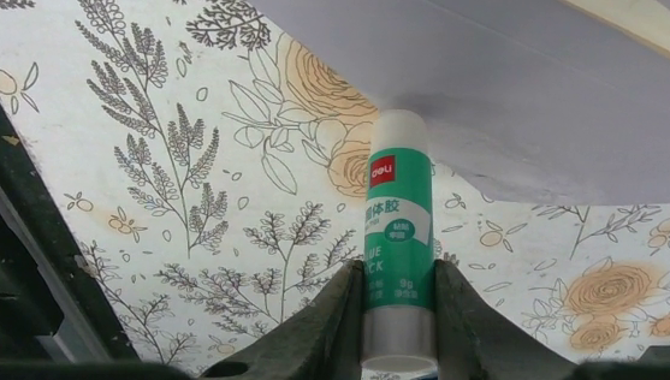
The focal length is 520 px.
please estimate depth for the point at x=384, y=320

The point at x=384, y=320 sits about 12.5 centimetres away.

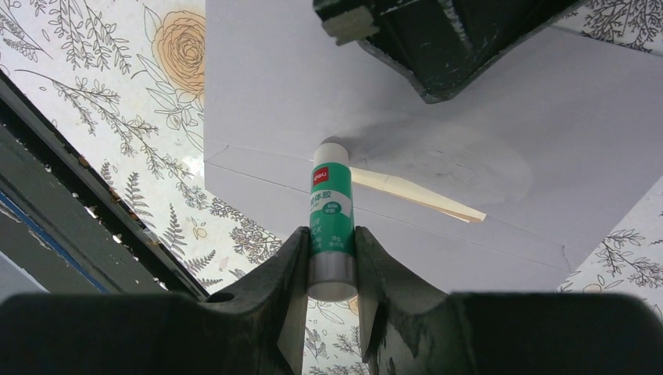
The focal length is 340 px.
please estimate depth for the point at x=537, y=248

The point at x=537, y=248 sits about 18.5 centimetres away.

